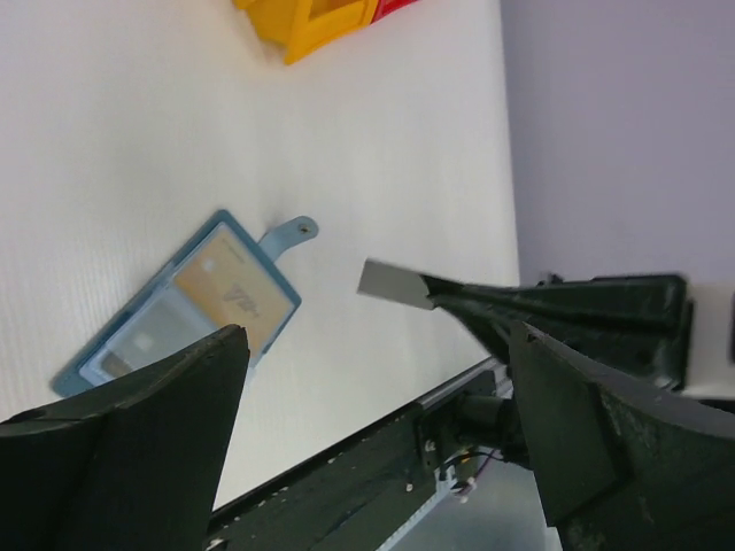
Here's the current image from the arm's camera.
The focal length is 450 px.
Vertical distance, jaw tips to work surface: 20.3 cm
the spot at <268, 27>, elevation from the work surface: 1.8 cm
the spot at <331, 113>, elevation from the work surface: 0.0 cm
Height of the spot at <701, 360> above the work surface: 28.0 cm
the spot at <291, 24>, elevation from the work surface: 4.5 cm
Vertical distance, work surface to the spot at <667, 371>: 26.8 cm
